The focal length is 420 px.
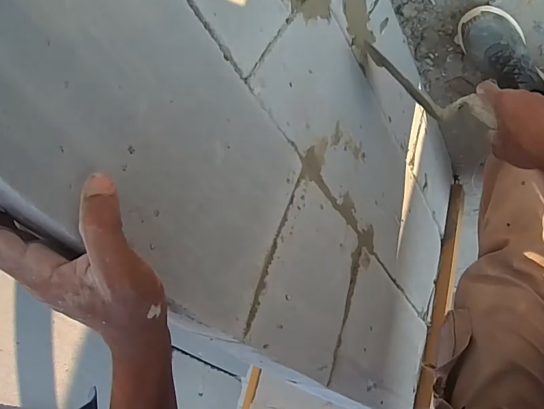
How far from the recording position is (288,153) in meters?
0.424

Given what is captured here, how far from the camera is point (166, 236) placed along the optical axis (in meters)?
0.301

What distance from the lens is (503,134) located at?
39.2 cm

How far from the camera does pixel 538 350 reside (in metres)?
0.410

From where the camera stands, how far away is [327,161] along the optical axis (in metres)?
0.483

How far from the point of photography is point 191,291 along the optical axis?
12.43 inches

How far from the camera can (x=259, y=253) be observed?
38.2 cm

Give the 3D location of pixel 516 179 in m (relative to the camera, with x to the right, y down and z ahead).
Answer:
(0.355, -0.043, 0.543)

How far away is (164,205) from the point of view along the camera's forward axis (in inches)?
11.87

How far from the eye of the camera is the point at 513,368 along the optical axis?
41.2 cm
